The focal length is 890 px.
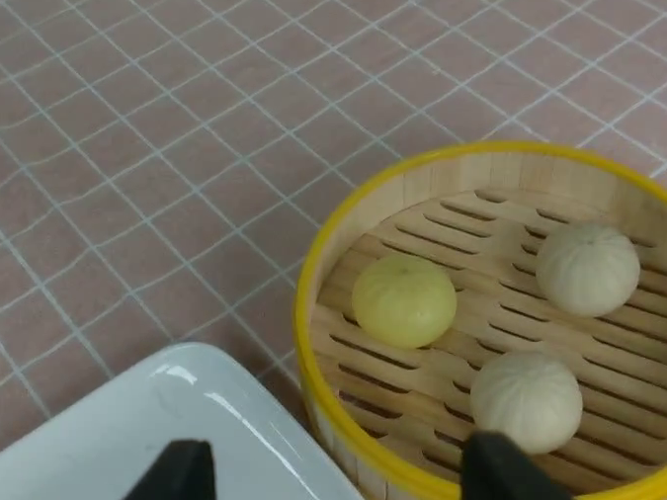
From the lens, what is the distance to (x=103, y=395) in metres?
0.481

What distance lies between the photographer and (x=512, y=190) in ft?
1.741

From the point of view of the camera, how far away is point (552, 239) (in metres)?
0.479

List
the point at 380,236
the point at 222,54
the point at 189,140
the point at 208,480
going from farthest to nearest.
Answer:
1. the point at 222,54
2. the point at 189,140
3. the point at 380,236
4. the point at 208,480

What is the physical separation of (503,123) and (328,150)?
11.9cm

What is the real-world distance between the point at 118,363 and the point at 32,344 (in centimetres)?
5.8

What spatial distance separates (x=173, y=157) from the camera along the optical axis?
2.030ft

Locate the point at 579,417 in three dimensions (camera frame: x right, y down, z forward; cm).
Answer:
(11.4, 7.8, 42.1)

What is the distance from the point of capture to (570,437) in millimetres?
437

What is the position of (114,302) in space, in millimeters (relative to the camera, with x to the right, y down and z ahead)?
(-134, 32, 544)

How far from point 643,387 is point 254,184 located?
0.276m

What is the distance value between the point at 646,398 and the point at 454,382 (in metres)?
0.094

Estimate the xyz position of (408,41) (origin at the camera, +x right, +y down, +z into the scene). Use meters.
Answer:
(0.056, -0.155, 0.673)

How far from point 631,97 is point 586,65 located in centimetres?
4.3

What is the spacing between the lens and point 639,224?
1.639 ft

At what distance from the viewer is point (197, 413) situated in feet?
1.582

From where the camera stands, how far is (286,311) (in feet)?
1.736

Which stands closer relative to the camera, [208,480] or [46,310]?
[208,480]

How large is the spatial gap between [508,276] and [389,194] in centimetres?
8.0

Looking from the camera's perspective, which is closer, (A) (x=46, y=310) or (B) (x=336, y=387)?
(B) (x=336, y=387)

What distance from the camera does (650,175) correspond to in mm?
571

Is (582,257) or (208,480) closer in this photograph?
(208,480)

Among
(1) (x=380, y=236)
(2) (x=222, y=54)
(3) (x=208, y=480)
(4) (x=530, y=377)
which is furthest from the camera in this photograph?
(2) (x=222, y=54)
